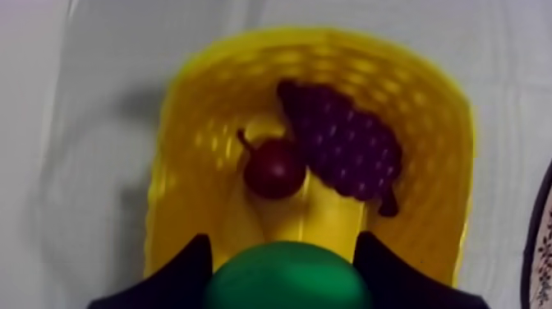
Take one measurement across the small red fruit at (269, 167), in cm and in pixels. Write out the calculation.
Real size ≈ 4.9 cm
Endpoints: (266, 198), (273, 138)
Size in pixels = √((273 - 266)² + (198 - 138)²) = 60 px
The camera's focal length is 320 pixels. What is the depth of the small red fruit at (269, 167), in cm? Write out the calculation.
Depth = focal length · real size / size in pixels = 320 · 4.9 / 60 = 26.1 cm
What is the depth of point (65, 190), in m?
0.32
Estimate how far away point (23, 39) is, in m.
0.29
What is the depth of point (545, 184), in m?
0.25
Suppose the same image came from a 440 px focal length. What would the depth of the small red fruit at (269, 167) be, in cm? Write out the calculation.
Depth = focal length · real size / size in pixels = 440 · 4.9 / 60 = 35.9 cm
